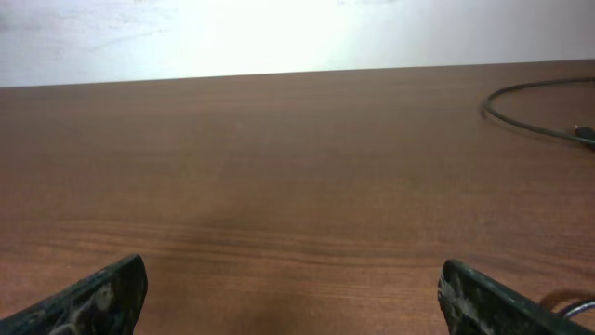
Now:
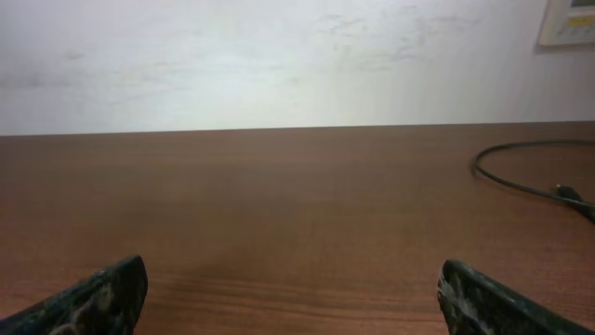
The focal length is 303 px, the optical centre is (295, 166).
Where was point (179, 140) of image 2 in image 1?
[168, 89]
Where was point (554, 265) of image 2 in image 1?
[569, 208]
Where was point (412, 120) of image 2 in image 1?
[418, 61]
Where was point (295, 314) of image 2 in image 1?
[293, 262]
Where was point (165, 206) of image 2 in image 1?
[155, 156]
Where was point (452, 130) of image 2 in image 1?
[462, 72]
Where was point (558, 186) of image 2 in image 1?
[576, 127]
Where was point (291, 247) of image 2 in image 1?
[288, 195]
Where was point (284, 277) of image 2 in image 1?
[281, 226]
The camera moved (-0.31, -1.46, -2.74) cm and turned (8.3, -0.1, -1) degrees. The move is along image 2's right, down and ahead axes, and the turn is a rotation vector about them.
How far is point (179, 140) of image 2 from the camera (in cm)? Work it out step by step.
Same point in image 1: (168, 89)
Lens distortion: small
Corrected for the turn = (168, 89) rotated by (-8.3, 0.1, 1) degrees = (173, 132)
Disparity in y = 132 - 140 = -8 px, too small to triangulate
Depth by eye ≈ 63.0 cm
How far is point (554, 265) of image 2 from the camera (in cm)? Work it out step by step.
Same point in image 1: (569, 208)
Lens distortion: small
Corrected for the turn = (569, 208) rotated by (-8.3, 0.1, 1) degrees = (578, 259)
Disparity in x = 578 - 554 = 24 px
Pixels from centre = 578 - 295 = 283 px
Depth = (focal length × move right - pixels from centre × move ahead) / disparity = (303 × (-0.31) - 283 × (-2.74)) / 24 = (-93.93 - (-775.42)) / 24 = 681.49 / 24 = 28.4 cm
